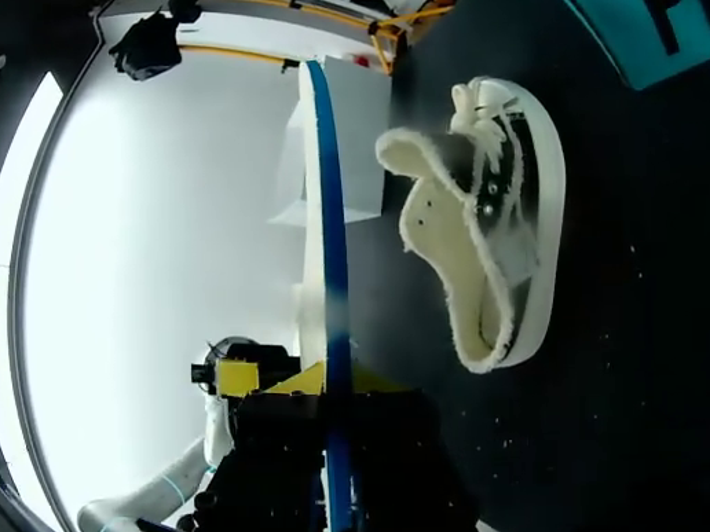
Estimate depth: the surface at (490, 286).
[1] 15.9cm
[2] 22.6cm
2
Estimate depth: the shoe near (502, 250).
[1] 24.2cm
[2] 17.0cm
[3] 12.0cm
2
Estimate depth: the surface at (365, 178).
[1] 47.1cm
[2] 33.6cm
1
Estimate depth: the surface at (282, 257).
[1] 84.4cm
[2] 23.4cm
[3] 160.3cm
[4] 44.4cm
3
